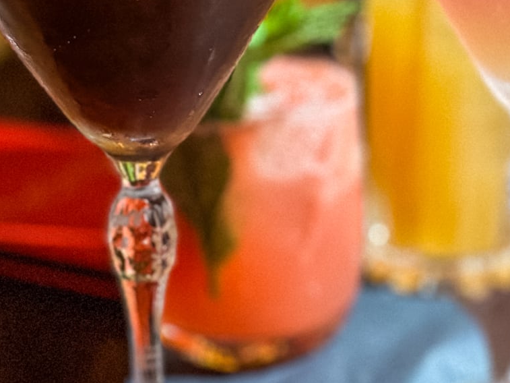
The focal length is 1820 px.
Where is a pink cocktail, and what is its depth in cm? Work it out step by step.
Position in the image: (277, 225)
Opposite edges: (232, 369), (329, 61)
Span in the image = sqrt((329 - 232)^2 + (369 - 61)^2) = 323 px
Actual span ≈ 10.4 cm
Depth = focal length * actual span / span in the image = 1820 * 10.4 / 323 = 58.6 cm
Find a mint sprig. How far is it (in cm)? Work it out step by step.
Position in the image: (208, 145)
Opposite edges: (208, 287), (300, 1)
Span in the image = sqrt((300 - 208)^2 + (287 - 1)^2) = 300 px
Actual span ≈ 9.6 cm
Depth = focal length * actual span / span in the image = 1820 * 9.6 / 300 = 58.2 cm
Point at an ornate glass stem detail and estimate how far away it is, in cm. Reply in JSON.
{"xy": [143, 292], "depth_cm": 51.8}
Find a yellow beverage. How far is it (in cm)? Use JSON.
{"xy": [430, 141], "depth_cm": 69.0}
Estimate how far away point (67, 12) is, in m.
0.471
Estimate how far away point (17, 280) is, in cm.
61.0
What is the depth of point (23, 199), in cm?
64.1
